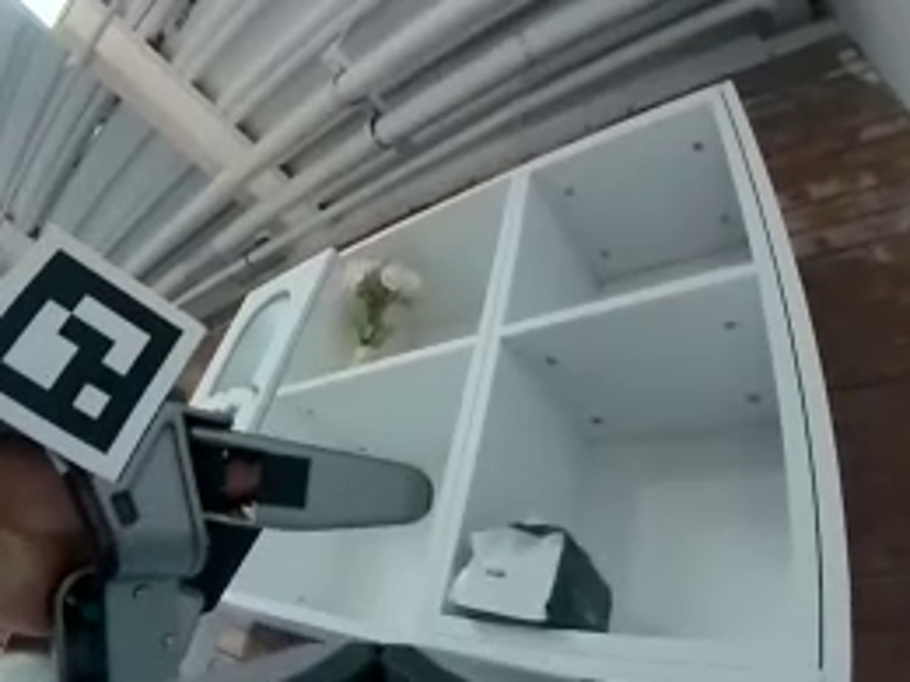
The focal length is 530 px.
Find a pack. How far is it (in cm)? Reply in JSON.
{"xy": [533, 575], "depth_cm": 36.1}
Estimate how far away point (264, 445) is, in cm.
19.6
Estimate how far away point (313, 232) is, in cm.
199.1
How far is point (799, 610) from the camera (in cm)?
24.6
